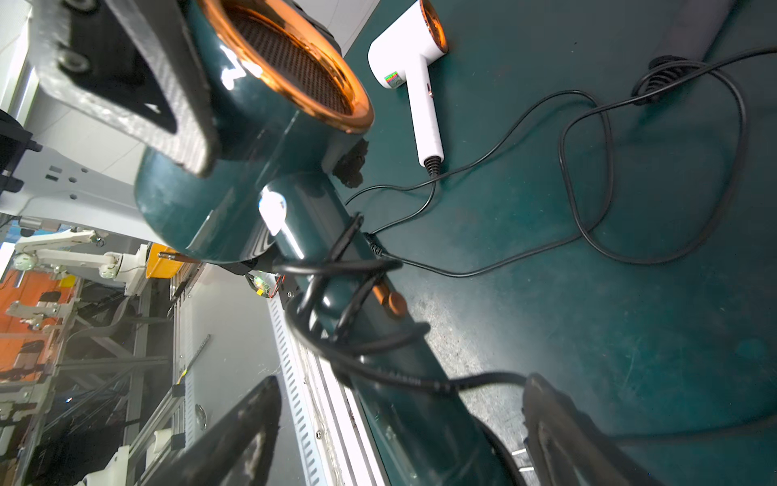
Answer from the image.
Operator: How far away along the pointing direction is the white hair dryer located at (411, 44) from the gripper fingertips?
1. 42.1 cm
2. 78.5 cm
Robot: 1.
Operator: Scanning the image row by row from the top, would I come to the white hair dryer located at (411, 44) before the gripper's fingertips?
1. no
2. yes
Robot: 2.
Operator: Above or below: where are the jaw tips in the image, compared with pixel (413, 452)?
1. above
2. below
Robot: 1.
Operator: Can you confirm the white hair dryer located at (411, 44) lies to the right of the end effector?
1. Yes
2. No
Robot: 1.
